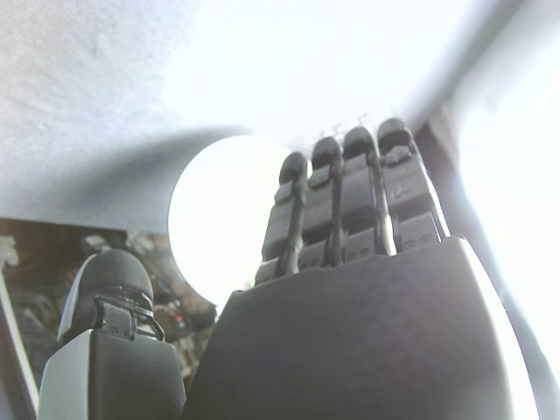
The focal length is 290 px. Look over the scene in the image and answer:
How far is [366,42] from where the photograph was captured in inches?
10.50

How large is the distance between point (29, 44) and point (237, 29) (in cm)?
11.9

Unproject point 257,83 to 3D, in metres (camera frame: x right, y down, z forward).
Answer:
(-0.038, -0.126, 0.259)

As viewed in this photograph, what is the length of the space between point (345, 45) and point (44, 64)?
22.3cm

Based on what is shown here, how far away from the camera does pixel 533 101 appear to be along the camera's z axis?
0.373 meters

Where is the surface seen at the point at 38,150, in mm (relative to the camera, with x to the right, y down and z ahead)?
(-207, -58, 223)

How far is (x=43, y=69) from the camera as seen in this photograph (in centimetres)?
16.5

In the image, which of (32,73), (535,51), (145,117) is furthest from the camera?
(535,51)

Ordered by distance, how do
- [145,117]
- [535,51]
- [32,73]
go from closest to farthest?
[32,73] < [145,117] < [535,51]

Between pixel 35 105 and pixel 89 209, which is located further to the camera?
pixel 89 209

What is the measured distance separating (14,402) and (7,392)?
20 mm

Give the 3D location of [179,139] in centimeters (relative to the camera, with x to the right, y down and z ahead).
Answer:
(-12.1, -8.5, 29.1)

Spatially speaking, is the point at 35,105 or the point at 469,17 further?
the point at 469,17

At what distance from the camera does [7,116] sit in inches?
7.25

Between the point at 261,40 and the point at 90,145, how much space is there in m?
0.168

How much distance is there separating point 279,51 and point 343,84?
10.8 centimetres

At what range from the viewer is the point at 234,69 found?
231 millimetres

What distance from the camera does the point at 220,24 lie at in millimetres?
188

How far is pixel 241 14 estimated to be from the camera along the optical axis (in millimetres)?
187

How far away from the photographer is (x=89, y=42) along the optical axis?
0.163m

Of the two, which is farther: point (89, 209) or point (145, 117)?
point (89, 209)

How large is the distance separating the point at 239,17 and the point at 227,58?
0.034m

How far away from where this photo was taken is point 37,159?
23.3 cm
